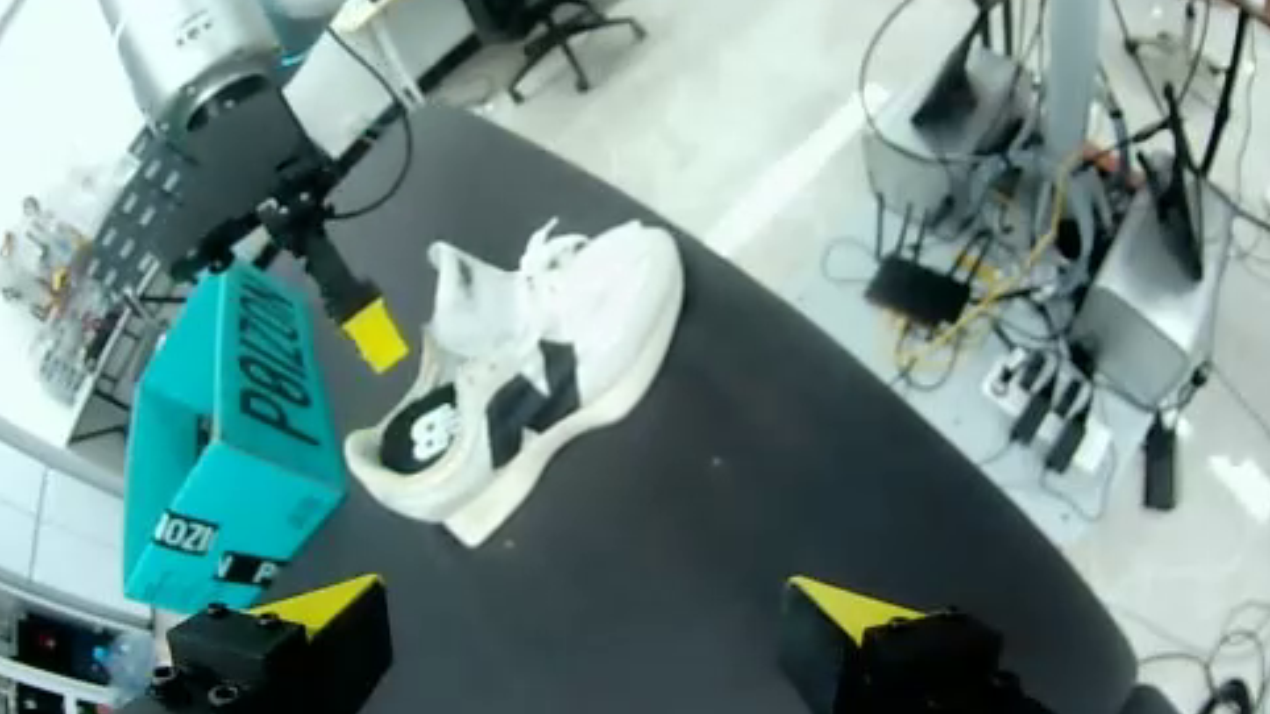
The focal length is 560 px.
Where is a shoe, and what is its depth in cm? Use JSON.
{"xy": [544, 349], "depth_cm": 37.4}
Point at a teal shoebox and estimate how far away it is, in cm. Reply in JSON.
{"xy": [233, 459], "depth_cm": 42.0}
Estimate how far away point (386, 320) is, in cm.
30.6
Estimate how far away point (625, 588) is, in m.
0.347
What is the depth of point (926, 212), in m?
0.917
